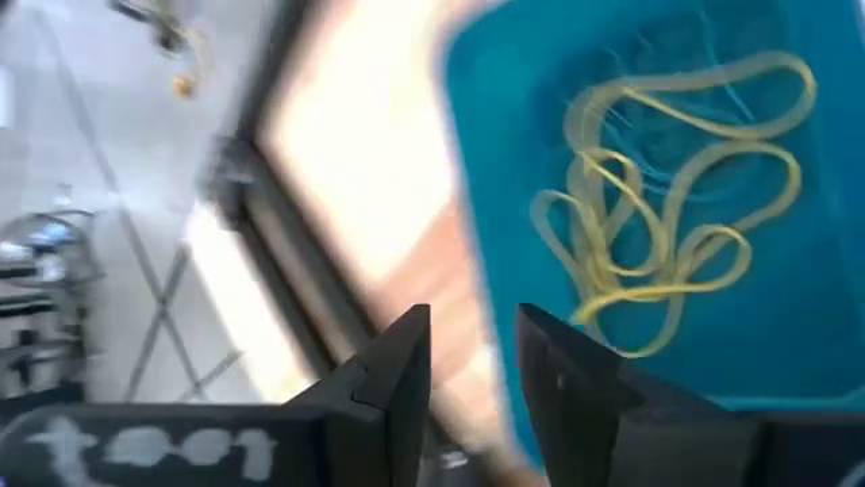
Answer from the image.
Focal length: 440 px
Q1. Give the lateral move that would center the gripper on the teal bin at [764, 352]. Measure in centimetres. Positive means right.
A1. 11.9

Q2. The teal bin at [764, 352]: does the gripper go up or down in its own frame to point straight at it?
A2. down

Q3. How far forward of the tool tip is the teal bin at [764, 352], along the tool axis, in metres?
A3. 0.050

